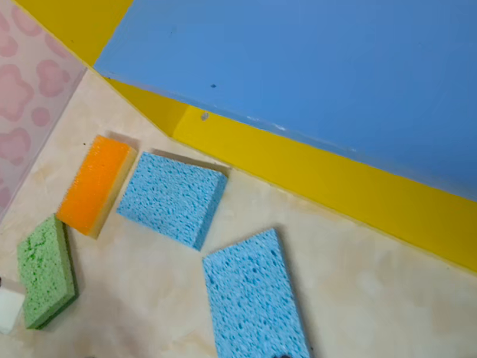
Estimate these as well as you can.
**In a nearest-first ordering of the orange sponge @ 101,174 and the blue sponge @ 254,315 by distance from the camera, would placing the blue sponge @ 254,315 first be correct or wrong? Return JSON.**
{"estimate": "correct"}

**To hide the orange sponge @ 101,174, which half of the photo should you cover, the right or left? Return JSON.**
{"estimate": "left"}

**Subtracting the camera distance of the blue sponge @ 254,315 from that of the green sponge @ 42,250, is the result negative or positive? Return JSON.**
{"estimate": "positive"}

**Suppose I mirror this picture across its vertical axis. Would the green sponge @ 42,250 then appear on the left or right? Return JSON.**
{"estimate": "right"}

